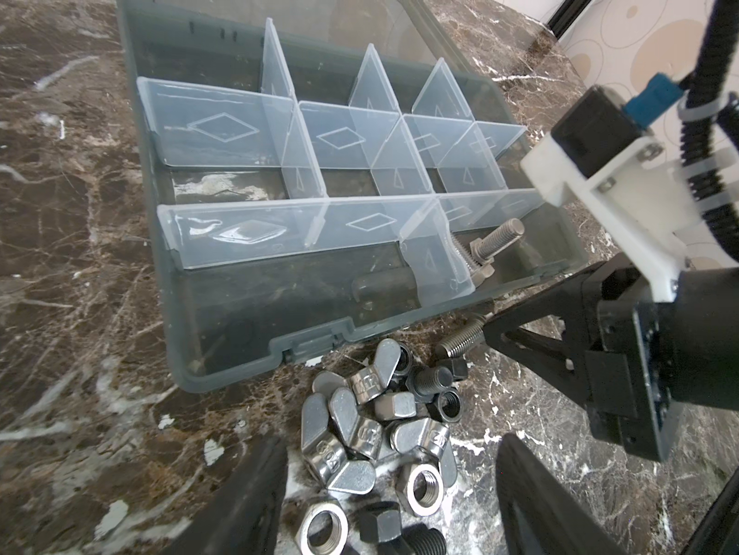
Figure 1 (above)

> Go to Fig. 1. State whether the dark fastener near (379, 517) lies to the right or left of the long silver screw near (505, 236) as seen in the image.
left
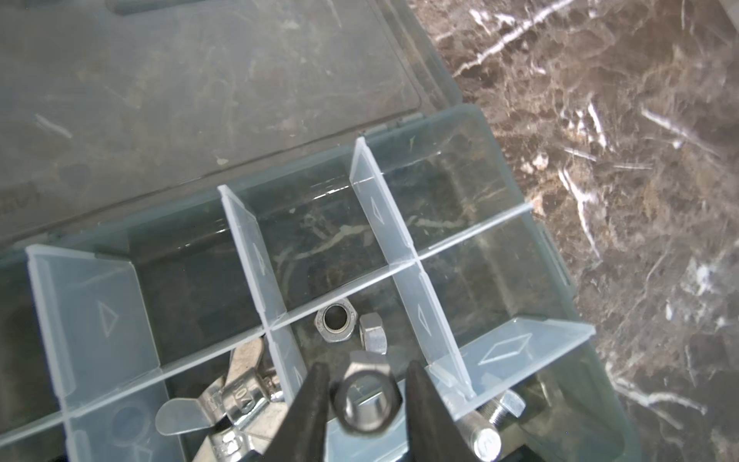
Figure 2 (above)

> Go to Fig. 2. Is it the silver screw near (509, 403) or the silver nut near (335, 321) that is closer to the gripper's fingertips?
the silver nut
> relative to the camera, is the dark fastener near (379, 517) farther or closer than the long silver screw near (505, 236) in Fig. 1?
closer
